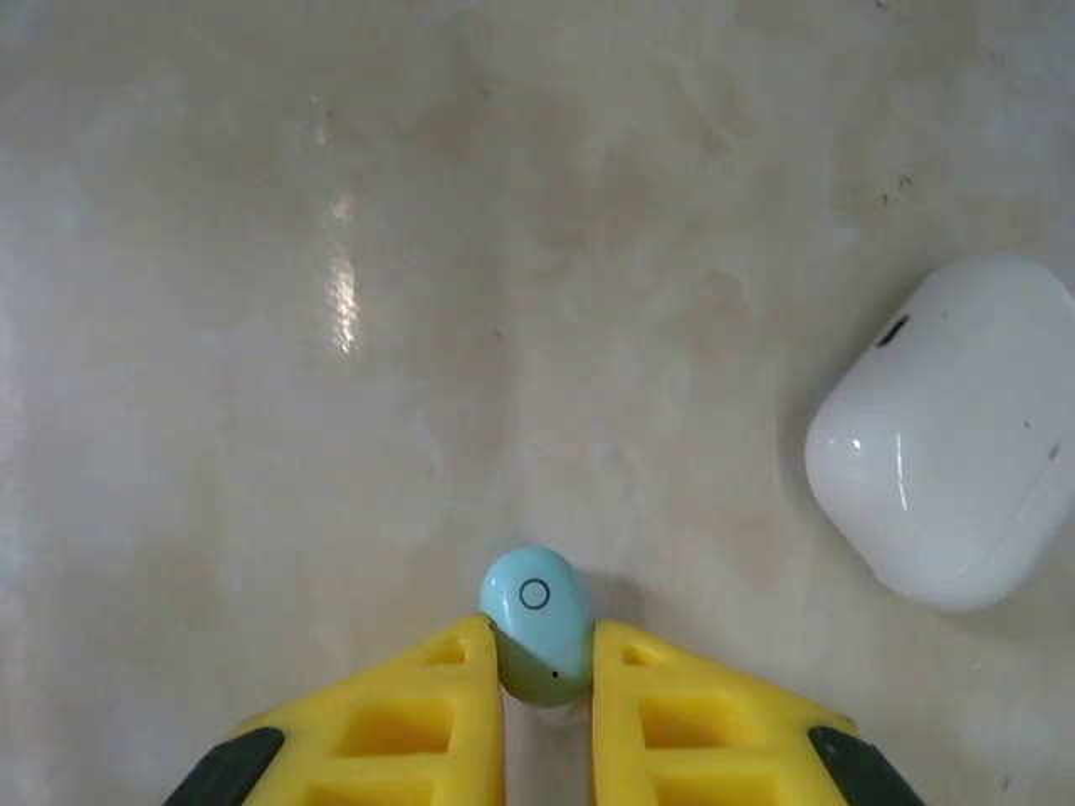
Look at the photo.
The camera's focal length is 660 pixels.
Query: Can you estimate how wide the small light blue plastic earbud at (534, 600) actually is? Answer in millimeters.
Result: Around 13 mm.
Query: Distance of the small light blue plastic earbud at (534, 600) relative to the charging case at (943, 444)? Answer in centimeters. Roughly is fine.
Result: Around 7 cm.
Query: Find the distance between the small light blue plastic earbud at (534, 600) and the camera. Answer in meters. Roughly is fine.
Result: Around 0.09 m.
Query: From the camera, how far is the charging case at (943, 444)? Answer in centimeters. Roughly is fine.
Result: Around 10 cm.
